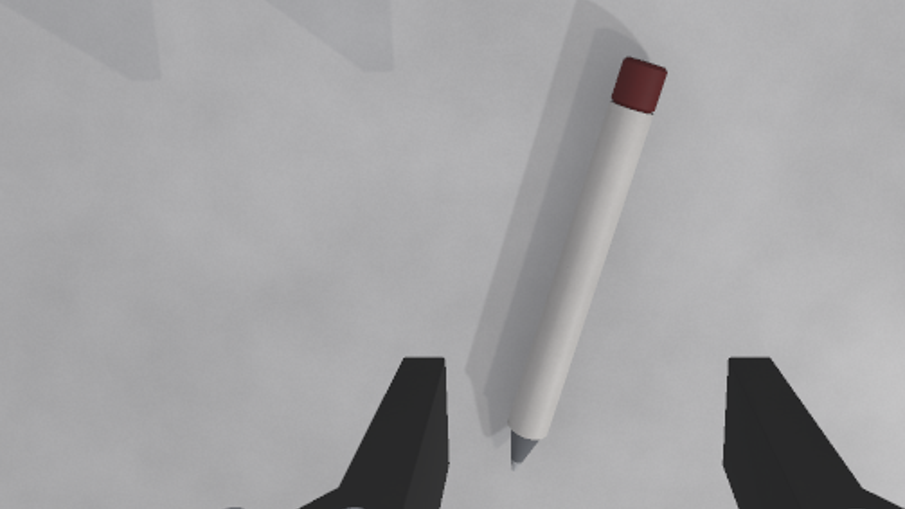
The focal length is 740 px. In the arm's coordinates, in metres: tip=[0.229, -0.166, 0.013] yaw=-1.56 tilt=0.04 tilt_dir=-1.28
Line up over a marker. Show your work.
Marker: at (583, 252)
Where the gripper would land: (562, 263)
Offset right in the image ≈ 0.006 m
Offset up in the image ≈ 0.004 m
Image right, in the arm's axes = (cos(yaw), sin(yaw)) = (cos(-1.56), sin(-1.56)) = (0.011, -1.000)
Image up, in the arm's axes = (-sin(yaw), cos(yaw)) = (1.000, 0.011)
Move = offset right × image right + offset up × image up = 0.006 × (0.011, -1.000) + 0.004 × (1.000, 0.011) = (0.004, -0.006) m
New position = tip + move = (0.229, -0.166) + (0.004, -0.006) = (0.233, -0.172) m
Distance to move = √(0.004² + (-0.006)²) = 0.007 m
Lined up before the move (within 0.02 m)? 0.007 < 0.02, so yes
